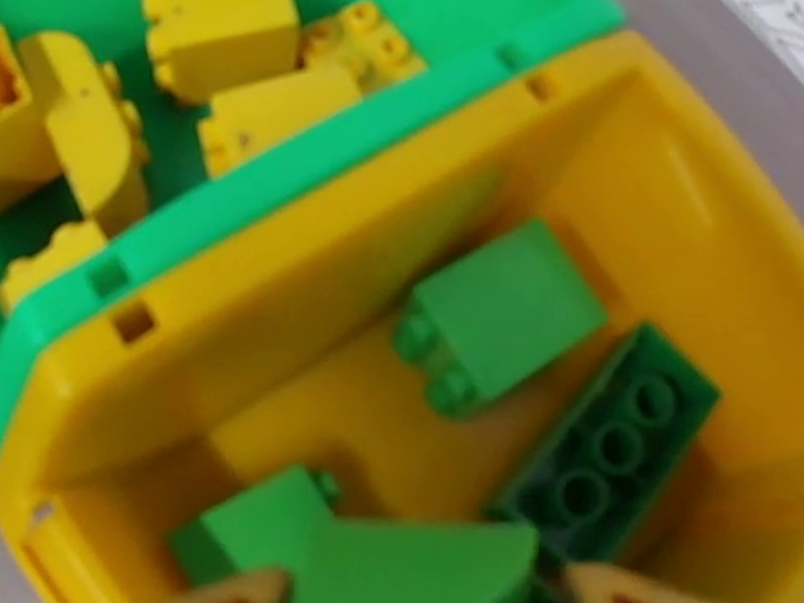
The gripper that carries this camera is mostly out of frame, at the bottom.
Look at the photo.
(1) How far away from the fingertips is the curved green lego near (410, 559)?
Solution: About 0.9cm from the curved green lego near (410, 559).
